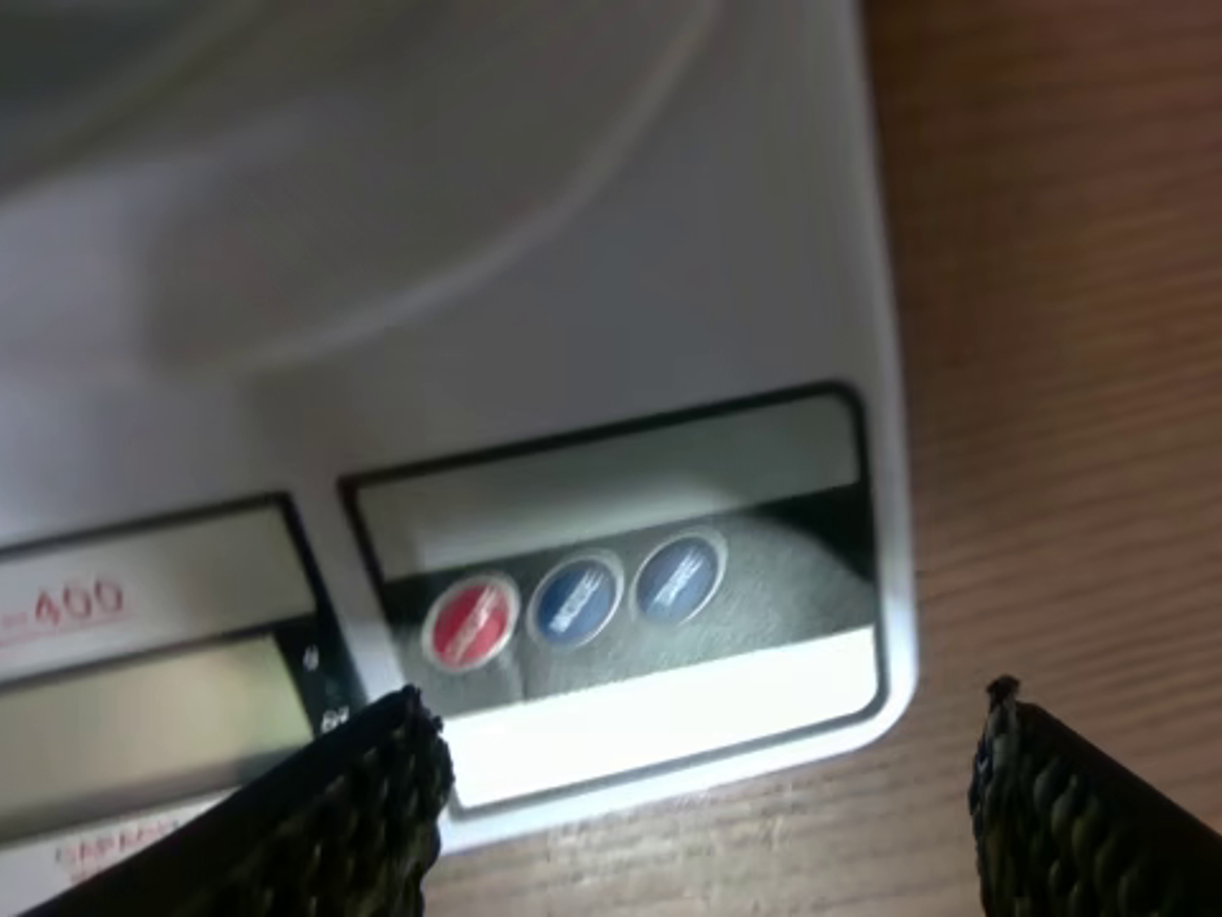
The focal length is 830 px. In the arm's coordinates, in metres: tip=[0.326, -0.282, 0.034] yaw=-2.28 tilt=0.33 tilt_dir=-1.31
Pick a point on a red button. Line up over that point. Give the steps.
Red button: pixel (469, 625)
Spot straight below the gripper: (677, 663)
Error right in the picture: about -0.029 m
Error up in the picture: about 0.007 m
Picture right, in the arm's axes = (cos(yaw), sin(yaw)) = (cos(-2.28), sin(-2.28)) = (-0.651, -0.759)
Picture up, in the arm's axes = (-sin(yaw), cos(yaw)) = (0.759, -0.651)
Move = error right * picture right + error up * picture up = -0.029 * (-0.651, -0.759) + 0.007 * (0.759, -0.651) = (0.024, 0.017) m
Goal = tip + move = (0.326, -0.282) + (0.024, 0.017) = (0.350, -0.265) m
Length of the move = sqrt(0.024^2 + 0.017^2) = 0.029 m
Already lined up (within 0.02 m)? 0.029 >= 0.02, so no
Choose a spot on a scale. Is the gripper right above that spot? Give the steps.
Scale: pixel (400, 396)
Spot straight below the gripper: (677, 663)
Error right in the picture: about -0.035 m
Error up in the picture: about 0.039 m
Picture right, in the arm's axes = (cos(yaw), sin(yaw)) = (cos(-2.28), sin(-2.28)) = (-0.651, -0.759)
Picture up, in the arm's axes = (-sin(yaw), cos(yaw)) = (0.759, -0.651)
Move = error right * picture right + error up * picture up = -0.035 * (-0.651, -0.759) + 0.039 * (0.759, -0.651) = (0.052, 0.001) m
Goal = tip + move = (0.326, -0.282) + (0.052, 0.001) = (0.378, -0.281) m
Length of the move = sqrt(0.052^2 + 0.001^2) = 0.052 m
Lined up (within 0.02 m)? 0.052 >= 0.02, so no
